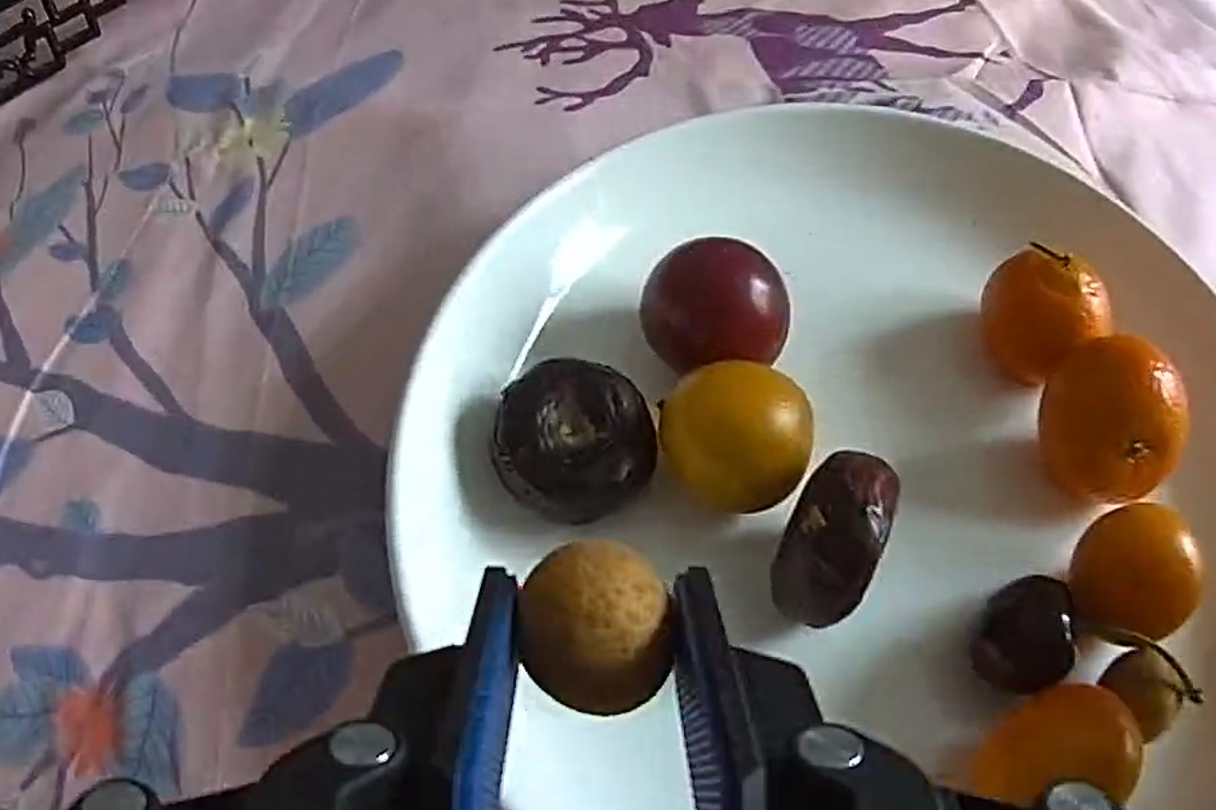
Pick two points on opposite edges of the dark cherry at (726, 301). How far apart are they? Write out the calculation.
Real size ≈ 3.9 cm
Edge pixels: (640, 312), (788, 294)
Size in pixels = √((788 − 640)² + (312 − 294)²) = 149 px
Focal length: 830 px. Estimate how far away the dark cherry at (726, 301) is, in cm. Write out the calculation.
Depth = focal length × real size ÷ size in pixels = 830 × 3.9 ÷ 149 = 21.7 cm
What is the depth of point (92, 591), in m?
0.200
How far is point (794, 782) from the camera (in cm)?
7.2
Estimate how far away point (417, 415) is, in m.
0.191
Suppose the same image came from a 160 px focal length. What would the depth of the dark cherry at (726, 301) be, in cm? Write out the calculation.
Depth = focal length × real size ÷ size in pixels = 160 × 3.9 ÷ 149 = 4.2 cm
